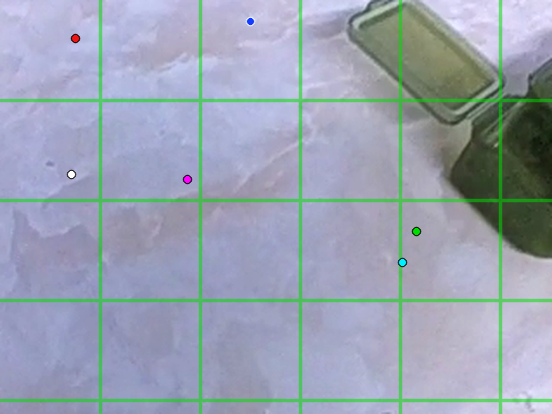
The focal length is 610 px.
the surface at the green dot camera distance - 0.153 meters
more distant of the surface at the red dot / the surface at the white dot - the surface at the red dot
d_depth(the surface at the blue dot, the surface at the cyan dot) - 0.033 meters
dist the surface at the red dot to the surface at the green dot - 0.111 meters
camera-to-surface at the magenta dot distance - 0.151 meters
